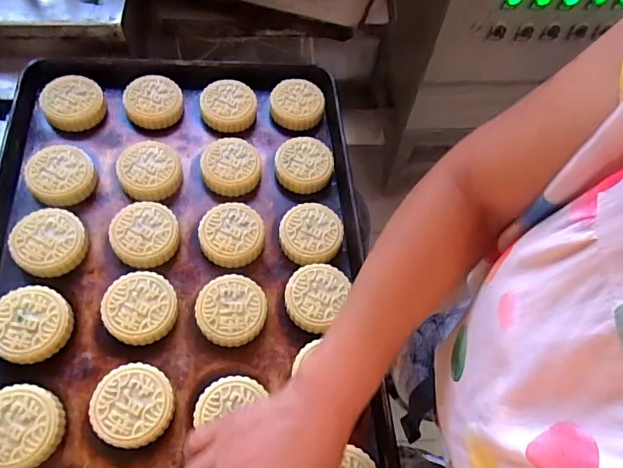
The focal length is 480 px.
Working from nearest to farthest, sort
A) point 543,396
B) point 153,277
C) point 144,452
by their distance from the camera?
1. point 543,396
2. point 144,452
3. point 153,277

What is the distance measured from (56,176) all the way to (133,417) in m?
0.28

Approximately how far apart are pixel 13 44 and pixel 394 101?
45.03 inches

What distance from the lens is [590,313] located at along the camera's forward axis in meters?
0.24

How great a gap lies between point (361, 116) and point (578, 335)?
4.596 ft

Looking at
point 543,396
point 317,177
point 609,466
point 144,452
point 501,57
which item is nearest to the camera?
point 609,466

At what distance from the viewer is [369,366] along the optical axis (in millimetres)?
363

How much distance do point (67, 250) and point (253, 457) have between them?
0.969ft

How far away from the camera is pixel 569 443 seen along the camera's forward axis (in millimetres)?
245

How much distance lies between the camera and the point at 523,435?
265mm

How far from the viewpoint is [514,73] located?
3.641 ft

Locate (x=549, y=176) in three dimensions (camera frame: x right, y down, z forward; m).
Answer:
(0.139, -0.034, 0.280)

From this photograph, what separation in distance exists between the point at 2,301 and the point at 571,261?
0.49 m

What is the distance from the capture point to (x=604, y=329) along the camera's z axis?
23.1cm

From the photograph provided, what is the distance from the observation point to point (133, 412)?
0.43 meters

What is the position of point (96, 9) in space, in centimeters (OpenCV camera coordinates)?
(-28.0, -29.2, 62.2)

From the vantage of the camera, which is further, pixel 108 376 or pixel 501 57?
pixel 501 57

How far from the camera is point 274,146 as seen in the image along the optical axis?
2.025ft

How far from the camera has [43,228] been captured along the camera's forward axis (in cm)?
49.9

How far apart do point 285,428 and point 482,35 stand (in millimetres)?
963

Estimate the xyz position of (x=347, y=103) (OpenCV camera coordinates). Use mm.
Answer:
(120, -428, 1571)

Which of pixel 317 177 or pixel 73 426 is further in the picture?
pixel 317 177

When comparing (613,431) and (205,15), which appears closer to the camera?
(613,431)
